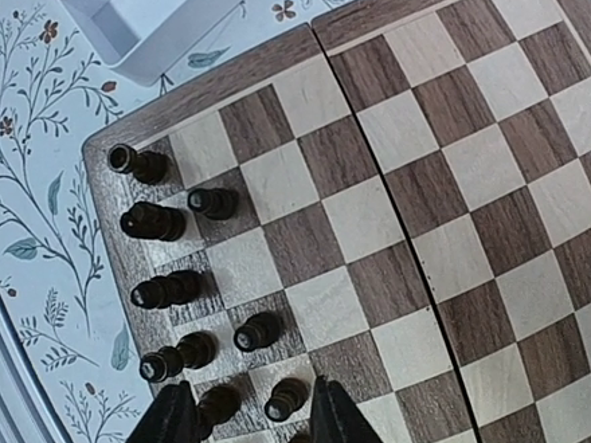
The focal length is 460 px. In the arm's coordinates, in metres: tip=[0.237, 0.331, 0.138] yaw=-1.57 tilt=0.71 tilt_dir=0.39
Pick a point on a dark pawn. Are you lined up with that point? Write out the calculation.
Dark pawn: at (148, 167)
Spot straight below the gripper: (323, 333)
Error right in the image ~ -0.079 m
Error up in the image ~ 0.078 m
Image right, in the arm's axes = (cos(yaw), sin(yaw)) = (cos(-1.57), sin(-1.57)) = (0.001, -1.000)
Image up, in the arm's axes = (-sin(yaw), cos(yaw)) = (1.000, 0.001)
Move = error right * image right + error up * image up = -0.079 * (0.001, -1.000) + 0.078 * (1.000, 0.001) = (0.078, 0.079) m
Target = tip + move = (0.237, 0.331) + (0.078, 0.079) = (0.315, 0.410) m
Distance to move = sqrt(0.078**2 + 0.079**2) = 0.111 m
Lined up (within 0.02 m)? 0.111 >= 0.02, so no
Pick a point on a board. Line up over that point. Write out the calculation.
Board: at (449, 227)
Spot straight below the gripper: (323, 333)
Error right in the image ~ 0.056 m
Error up in the image ~ 0.042 m
Image right, in the arm's axes = (cos(yaw), sin(yaw)) = (cos(-1.57), sin(-1.57)) = (0.001, -1.000)
Image up, in the arm's axes = (-sin(yaw), cos(yaw)) = (1.000, 0.001)
Move = error right * image right + error up * image up = 0.056 * (0.001, -1.000) + 0.042 * (1.000, 0.001) = (0.042, -0.056) m
Target = tip + move = (0.237, 0.331) + (0.042, -0.056) = (0.279, 0.275) m
Distance to move = sqrt(0.042**2 + (-0.056)**2) = 0.070 m
Lined up before the move (within 0.02 m)? 0.070 >= 0.02, so no
